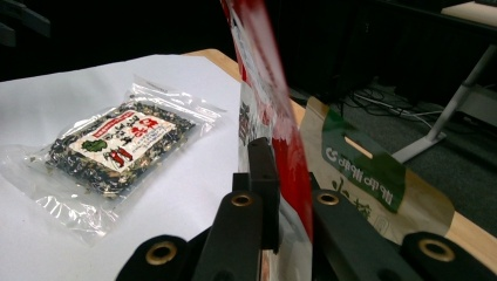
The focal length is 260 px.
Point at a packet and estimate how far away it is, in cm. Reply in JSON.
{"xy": [80, 175], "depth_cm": 33.1}
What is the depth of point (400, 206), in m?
0.158
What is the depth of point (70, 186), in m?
0.311
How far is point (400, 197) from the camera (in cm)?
15.6
